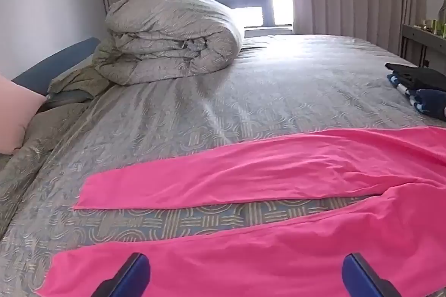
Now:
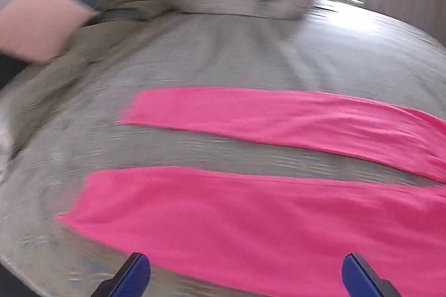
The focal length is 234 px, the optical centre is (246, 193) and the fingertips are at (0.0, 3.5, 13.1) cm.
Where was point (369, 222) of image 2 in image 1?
[277, 261]
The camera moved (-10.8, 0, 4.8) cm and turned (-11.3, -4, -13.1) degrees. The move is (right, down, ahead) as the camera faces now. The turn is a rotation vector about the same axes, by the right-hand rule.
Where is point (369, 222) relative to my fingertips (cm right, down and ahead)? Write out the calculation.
In image 1: (277, 261)
Lens distortion: too large to triangulate
Estimated depth ≈ 24.5 cm
Right of the camera ≈ 14.5 cm
Down from the camera ≈ 3.5 cm
Offset = (right, down, depth) - fingertips = (14.5, 3.5, 24.5) - (0.0, 3.5, 13.1) = (14.5, 0.0, 11.4) cm
Between the fingers? no
